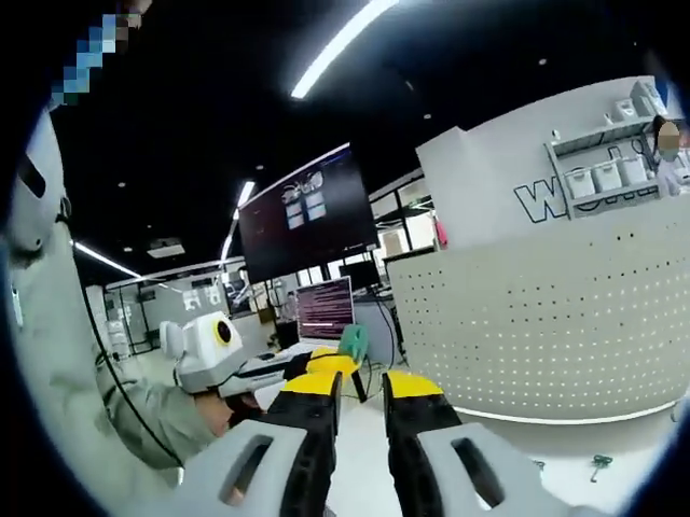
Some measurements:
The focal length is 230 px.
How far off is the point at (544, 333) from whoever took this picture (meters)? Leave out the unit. 0.263
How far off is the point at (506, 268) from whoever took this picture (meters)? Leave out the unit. 0.311
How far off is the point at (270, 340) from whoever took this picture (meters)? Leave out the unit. 3.654
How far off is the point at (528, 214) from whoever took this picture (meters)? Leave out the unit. 2.045
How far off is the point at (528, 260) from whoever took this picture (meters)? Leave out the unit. 0.278
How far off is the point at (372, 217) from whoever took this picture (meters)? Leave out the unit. 0.648
